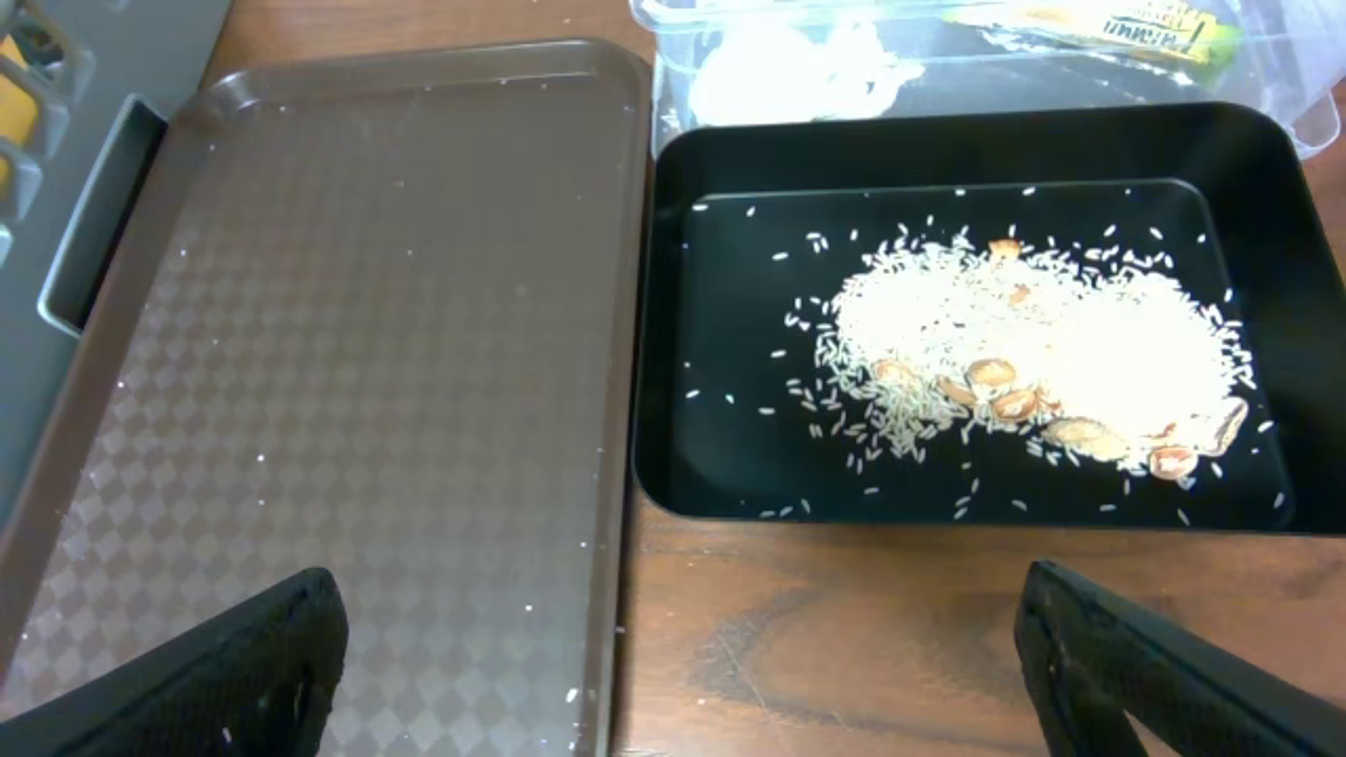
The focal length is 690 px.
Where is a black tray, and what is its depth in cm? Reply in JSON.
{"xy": [1185, 169], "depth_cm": 31.7}
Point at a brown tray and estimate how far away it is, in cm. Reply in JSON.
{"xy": [343, 406], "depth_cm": 33.8}
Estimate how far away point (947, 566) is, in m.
0.28
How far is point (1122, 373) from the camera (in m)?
0.29
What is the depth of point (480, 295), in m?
0.35
